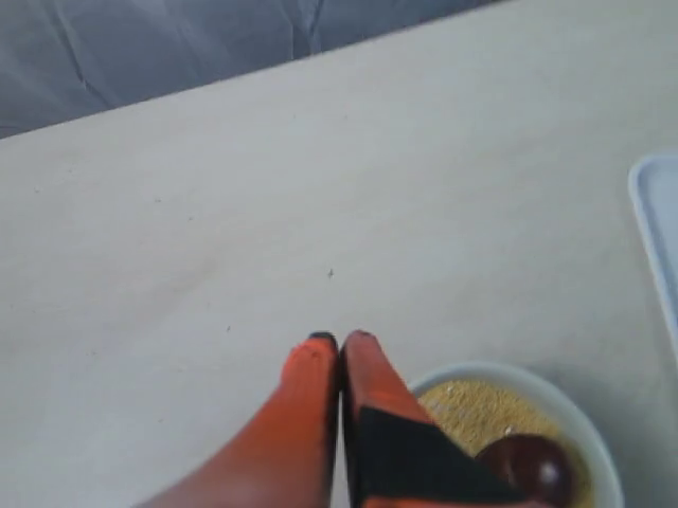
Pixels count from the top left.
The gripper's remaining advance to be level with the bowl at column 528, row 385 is 141 millimeters.
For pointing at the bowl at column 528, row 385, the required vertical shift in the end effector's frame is down.
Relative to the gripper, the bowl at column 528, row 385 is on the right.
